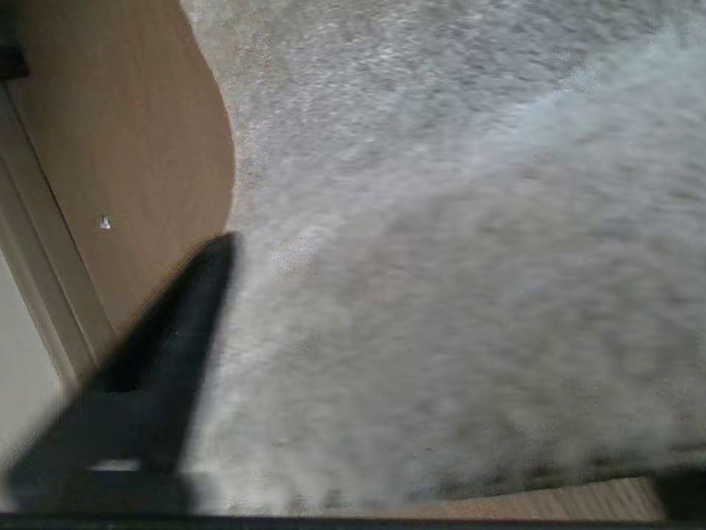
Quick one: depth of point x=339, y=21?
about 20cm
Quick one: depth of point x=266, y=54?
about 23cm
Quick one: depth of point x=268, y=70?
about 23cm
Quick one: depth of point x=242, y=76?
about 24cm
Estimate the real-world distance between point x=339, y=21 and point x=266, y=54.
about 5cm
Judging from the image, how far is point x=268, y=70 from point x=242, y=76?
about 2cm
